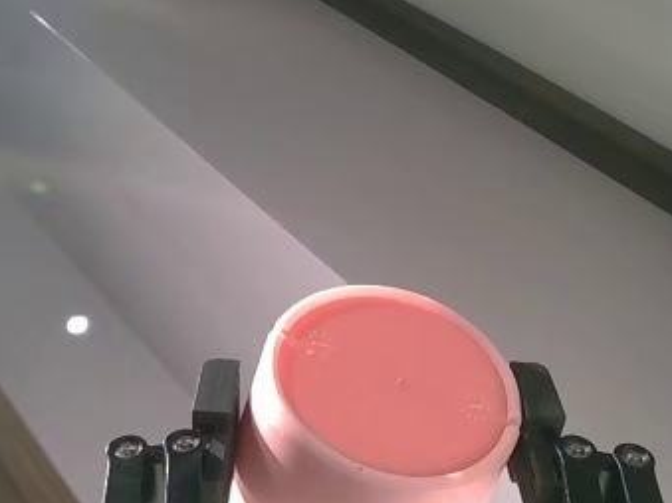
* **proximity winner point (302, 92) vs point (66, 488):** Point (302, 92)
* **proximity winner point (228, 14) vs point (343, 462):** Point (343, 462)
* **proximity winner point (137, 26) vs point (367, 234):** Point (367, 234)
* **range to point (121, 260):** 128.6 cm
